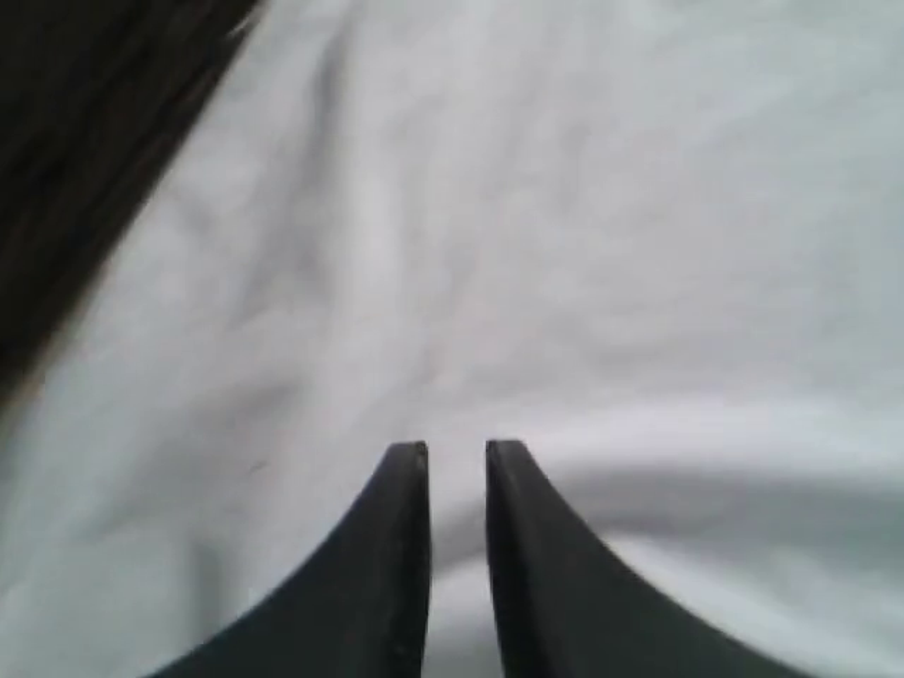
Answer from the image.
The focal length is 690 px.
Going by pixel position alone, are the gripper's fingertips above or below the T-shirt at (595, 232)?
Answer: below
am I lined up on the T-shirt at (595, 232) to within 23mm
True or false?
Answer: false
